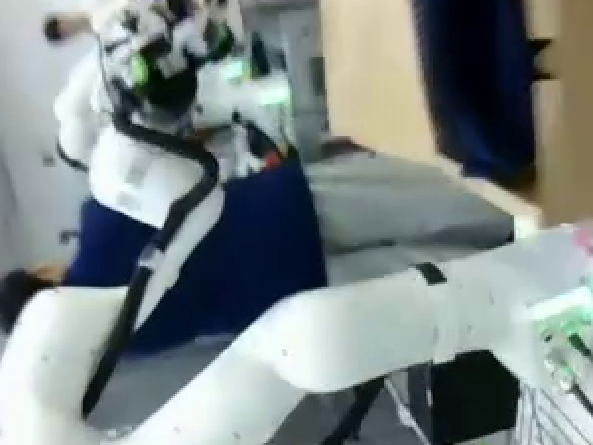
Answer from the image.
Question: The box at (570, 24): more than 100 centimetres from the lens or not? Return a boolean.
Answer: false

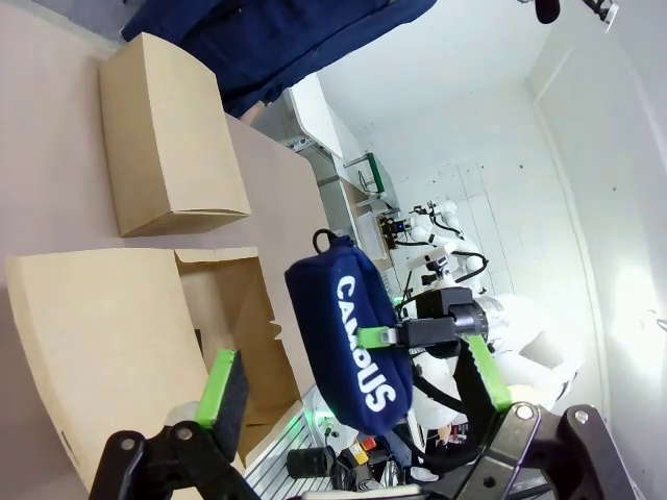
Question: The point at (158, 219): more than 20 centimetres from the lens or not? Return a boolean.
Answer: true

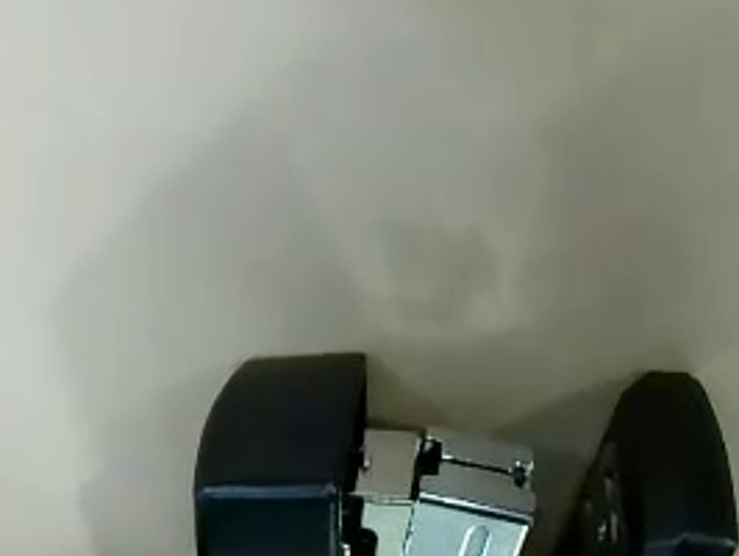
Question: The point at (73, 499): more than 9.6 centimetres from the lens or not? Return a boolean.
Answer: true

